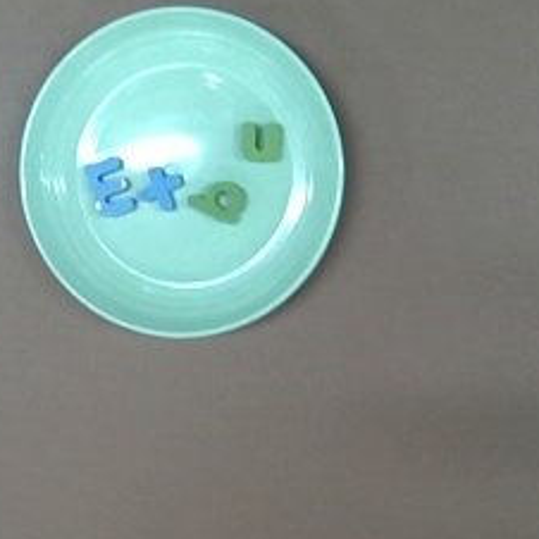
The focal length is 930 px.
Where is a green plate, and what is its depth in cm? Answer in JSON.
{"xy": [180, 168], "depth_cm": 58.4}
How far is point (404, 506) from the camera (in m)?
0.607
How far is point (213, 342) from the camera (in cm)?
60.4
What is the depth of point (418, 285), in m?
0.584
